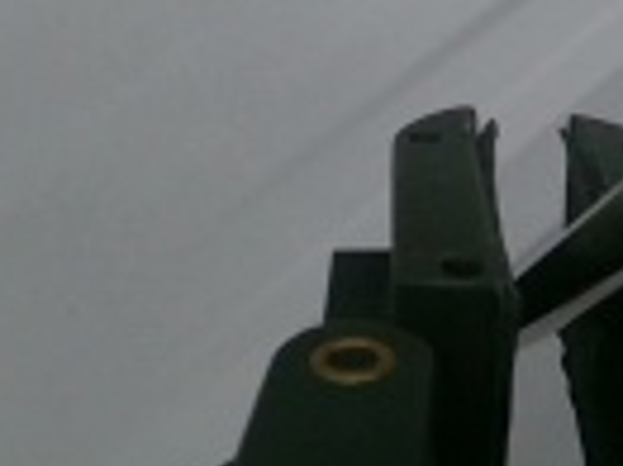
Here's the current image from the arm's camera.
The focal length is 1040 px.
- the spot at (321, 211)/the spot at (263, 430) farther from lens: The spot at (321, 211)
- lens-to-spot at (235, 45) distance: 17.3cm
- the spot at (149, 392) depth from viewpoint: 15.7cm
